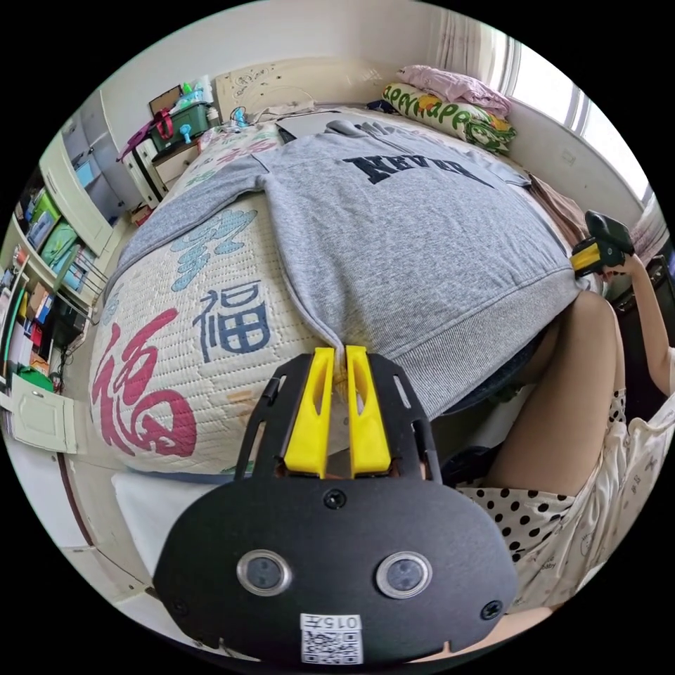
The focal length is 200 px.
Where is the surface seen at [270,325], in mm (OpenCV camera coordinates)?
(-79, -22, 218)

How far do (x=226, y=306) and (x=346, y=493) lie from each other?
25.0 cm

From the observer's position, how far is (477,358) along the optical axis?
8.26 inches

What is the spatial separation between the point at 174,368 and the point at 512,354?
1.501 ft

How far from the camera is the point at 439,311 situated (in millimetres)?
216

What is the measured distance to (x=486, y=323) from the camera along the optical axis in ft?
0.71

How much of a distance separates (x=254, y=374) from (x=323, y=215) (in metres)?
0.27

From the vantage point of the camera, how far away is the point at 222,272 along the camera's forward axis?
0.842 feet

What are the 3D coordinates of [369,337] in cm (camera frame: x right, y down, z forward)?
(3.3, -0.8, 21.6)

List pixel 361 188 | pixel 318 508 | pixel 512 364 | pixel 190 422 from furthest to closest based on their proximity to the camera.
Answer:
pixel 361 188, pixel 512 364, pixel 190 422, pixel 318 508

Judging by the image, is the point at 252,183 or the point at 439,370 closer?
the point at 439,370

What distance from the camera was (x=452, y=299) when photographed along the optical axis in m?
0.22

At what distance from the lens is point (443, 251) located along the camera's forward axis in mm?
247

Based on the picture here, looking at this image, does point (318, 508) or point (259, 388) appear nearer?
point (318, 508)

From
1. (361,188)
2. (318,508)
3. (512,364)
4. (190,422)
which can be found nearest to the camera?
(318,508)

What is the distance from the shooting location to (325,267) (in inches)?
9.70

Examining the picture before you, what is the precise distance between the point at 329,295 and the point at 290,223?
0.15m

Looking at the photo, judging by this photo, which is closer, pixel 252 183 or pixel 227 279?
pixel 227 279

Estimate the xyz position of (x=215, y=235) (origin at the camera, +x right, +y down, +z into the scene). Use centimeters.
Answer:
(-23.5, -20.5, 29.6)

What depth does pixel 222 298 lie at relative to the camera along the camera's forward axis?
0.767ft

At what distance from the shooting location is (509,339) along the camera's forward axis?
218mm

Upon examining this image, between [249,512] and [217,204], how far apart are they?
50.8cm

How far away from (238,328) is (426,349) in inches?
8.58
